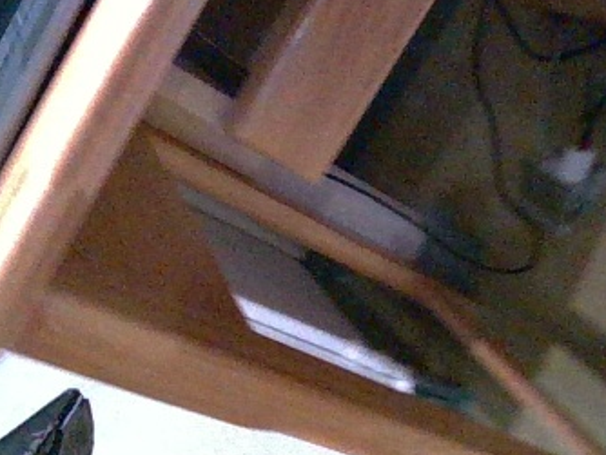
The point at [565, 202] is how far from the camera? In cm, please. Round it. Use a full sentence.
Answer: From the viewpoint of this photo, the point at [565, 202] is 102 centimeters away.
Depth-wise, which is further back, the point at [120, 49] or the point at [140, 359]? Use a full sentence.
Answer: Looking at the point at [120, 49] and the point at [140, 359], the one further back is the point at [140, 359].
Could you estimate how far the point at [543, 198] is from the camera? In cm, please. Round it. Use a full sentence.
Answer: Along the camera's viewing axis, the point at [543, 198] is 105 centimeters out.
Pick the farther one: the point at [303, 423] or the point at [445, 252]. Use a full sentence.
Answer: Between the point at [303, 423] and the point at [445, 252], the more distant from the lens is the point at [445, 252].
